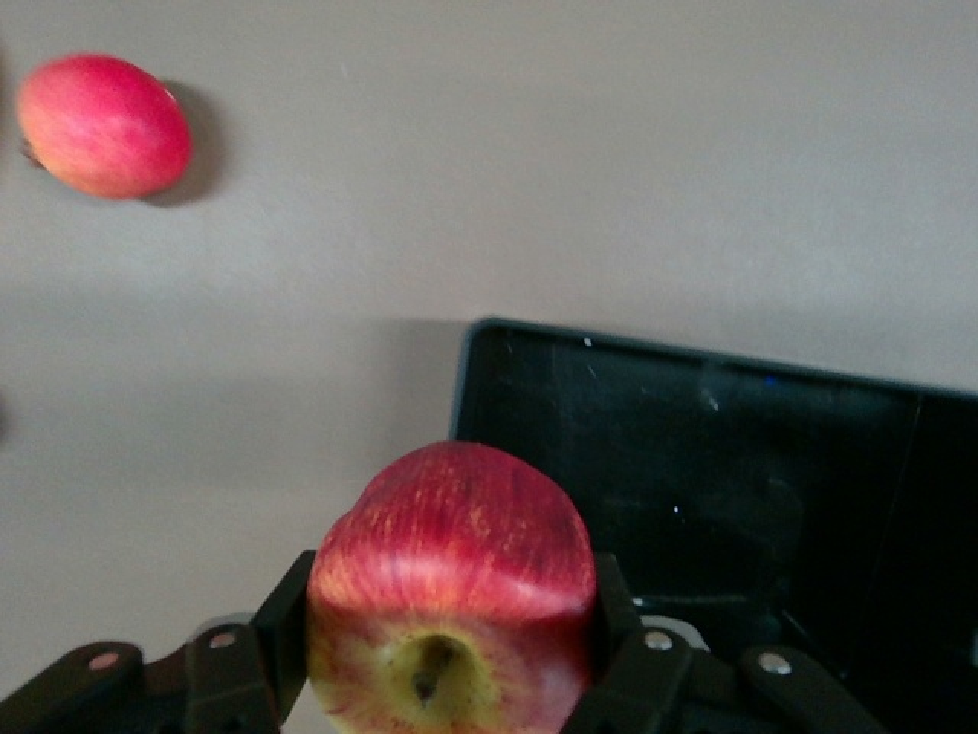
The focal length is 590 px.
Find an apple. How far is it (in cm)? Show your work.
Position in the image: (453, 587)
Edge pixels: (307, 587), (595, 587)
Size in the image = 595 − 307 = 288 px
Actual size ≈ 6.2 cm
Distance = focal length × actual size / size in the image = 590 × 6.2 / 288 = 12.7 cm
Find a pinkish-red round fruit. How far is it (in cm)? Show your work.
Position in the image: (103, 123)
Edge pixels: (104, 54), (104, 196)
Size in the image = 196 − 54 = 142 px
Actual size ≈ 7.3 cm
Distance = focal length × actual size / size in the image = 590 × 7.3 / 142 = 30.3 cm
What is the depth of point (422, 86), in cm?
36.7
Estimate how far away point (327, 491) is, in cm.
40.7
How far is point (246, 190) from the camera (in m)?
0.38
